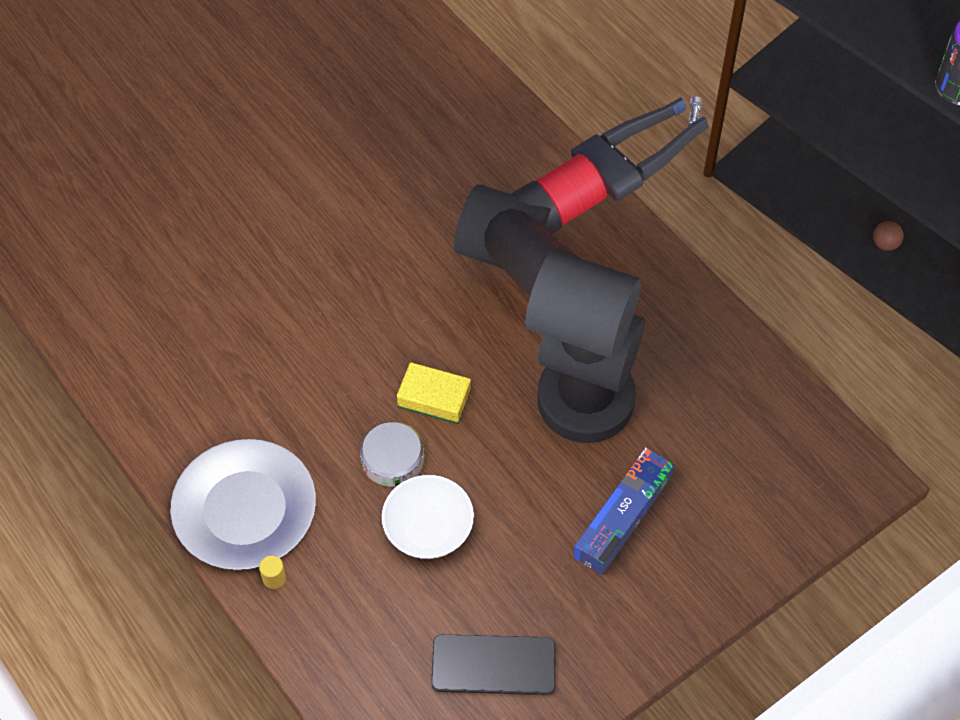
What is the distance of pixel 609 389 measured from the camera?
2212 millimetres

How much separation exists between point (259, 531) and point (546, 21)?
173.0cm

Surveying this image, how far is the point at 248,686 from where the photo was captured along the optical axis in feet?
9.191

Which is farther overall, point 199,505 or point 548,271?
point 199,505

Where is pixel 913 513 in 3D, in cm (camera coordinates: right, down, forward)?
(77.0, 27.3, 296.5)

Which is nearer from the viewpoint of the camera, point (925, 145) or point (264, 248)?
point (264, 248)

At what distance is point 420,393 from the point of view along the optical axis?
2.264m

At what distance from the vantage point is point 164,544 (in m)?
2.937

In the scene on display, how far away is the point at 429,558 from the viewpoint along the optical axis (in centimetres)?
214.0

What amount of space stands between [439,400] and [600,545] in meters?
0.301

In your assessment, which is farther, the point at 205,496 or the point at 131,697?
the point at 131,697

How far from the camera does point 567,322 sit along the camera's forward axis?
6.405 feet

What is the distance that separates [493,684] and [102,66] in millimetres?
1182

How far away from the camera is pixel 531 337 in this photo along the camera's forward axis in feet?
7.708

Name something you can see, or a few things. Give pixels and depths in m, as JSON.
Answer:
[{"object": "box", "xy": [623, 511], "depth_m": 2.168}, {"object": "plate", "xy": [242, 503], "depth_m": 2.211}]

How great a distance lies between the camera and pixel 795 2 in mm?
2848

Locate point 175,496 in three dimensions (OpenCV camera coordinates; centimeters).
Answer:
(-40.2, 18.0, 220.3)

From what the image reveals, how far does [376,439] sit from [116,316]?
17.24 inches
